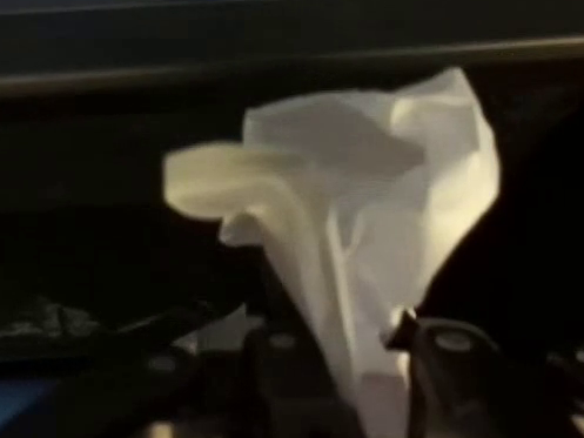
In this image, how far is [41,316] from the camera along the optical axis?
51.9 cm

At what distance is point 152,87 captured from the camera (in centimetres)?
17.9

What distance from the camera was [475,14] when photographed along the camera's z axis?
0.621 feet

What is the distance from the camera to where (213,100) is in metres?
0.188

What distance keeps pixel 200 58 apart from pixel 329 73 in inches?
1.09

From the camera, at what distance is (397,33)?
18.6cm

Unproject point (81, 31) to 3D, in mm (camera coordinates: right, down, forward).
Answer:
(-44, -40, 177)

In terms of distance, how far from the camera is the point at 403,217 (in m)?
0.148

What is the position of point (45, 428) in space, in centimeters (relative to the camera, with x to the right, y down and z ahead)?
(-3.0, 2.6, 10.3)

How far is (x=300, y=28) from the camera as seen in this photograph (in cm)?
18.3

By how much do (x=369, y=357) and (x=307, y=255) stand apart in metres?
0.020

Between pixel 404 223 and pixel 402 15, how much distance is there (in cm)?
5.9

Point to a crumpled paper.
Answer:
(349, 209)

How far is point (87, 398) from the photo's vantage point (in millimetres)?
110
